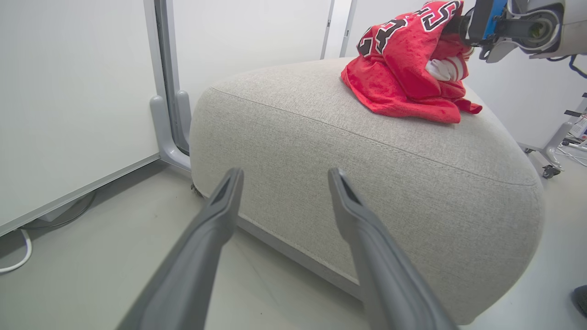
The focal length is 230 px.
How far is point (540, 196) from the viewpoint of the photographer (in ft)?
0.77

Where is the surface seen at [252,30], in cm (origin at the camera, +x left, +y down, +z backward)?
(14.8, -46.6, -80.1)

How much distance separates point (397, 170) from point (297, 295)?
1.064 feet

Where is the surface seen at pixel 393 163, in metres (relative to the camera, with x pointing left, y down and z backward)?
(-0.117, 0.006, -0.261)

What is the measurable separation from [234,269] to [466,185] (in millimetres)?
427

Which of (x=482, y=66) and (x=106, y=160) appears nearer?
(x=106, y=160)

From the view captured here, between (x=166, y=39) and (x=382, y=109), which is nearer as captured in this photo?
(x=382, y=109)

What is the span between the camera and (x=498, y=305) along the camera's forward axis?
440 millimetres

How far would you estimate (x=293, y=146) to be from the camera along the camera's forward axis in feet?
1.02

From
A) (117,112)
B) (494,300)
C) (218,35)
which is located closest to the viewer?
(494,300)

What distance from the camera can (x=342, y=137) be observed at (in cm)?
28.6

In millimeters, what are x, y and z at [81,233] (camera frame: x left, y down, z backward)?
(472, 167, -475)

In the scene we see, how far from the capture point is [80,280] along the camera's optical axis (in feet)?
1.29

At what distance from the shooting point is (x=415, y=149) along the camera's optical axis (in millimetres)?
259

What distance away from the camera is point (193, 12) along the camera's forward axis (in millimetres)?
581

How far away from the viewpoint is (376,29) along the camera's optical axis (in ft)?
1.03

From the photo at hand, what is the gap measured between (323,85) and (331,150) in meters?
0.14

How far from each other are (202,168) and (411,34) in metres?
0.40

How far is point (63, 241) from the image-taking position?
0.45 metres

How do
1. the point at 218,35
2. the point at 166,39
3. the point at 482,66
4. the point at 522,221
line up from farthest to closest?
1. the point at 482,66
2. the point at 218,35
3. the point at 166,39
4. the point at 522,221

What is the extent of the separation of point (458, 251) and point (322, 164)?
0.598ft

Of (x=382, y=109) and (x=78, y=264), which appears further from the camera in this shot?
(x=78, y=264)

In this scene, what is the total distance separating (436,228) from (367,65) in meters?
0.24
